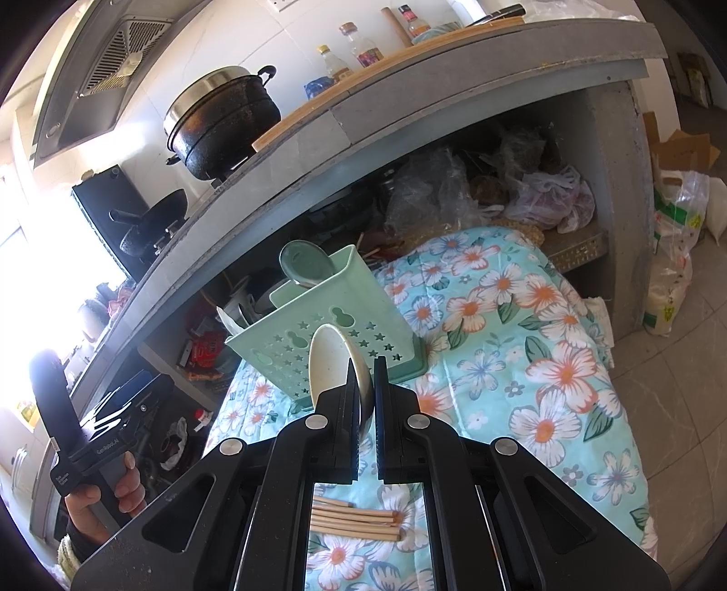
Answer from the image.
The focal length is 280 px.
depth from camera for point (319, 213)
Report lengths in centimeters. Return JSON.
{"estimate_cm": 78.4}

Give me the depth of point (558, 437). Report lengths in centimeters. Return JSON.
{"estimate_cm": 16.2}

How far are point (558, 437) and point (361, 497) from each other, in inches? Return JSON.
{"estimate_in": 6.9}

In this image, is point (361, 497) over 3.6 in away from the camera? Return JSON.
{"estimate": true}

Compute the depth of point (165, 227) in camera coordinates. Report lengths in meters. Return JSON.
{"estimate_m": 0.657}

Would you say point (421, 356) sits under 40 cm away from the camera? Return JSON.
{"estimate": true}

